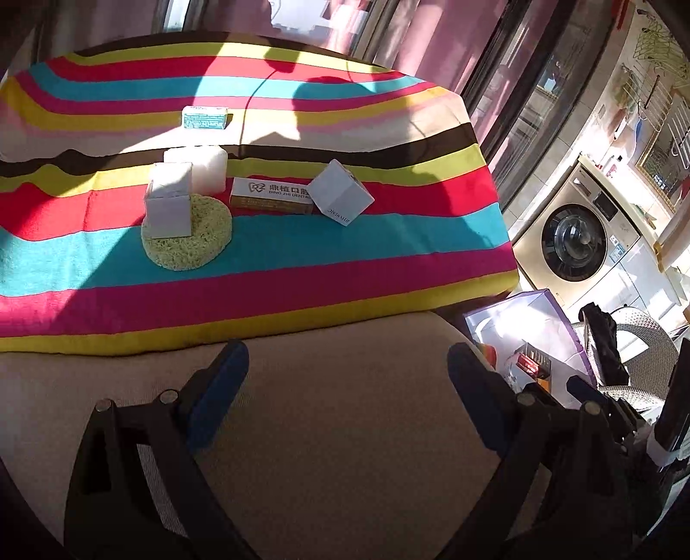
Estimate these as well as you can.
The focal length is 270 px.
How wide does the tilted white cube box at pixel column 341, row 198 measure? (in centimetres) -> 5.2 cm
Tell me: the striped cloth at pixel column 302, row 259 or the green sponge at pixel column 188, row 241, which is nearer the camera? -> The green sponge
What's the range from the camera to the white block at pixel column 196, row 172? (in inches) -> 7.6 in
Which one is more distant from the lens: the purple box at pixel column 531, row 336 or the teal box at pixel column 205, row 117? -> The purple box
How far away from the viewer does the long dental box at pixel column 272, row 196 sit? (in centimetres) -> 22.2 cm
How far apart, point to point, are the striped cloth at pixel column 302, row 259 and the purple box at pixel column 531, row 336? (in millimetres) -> 481 mm
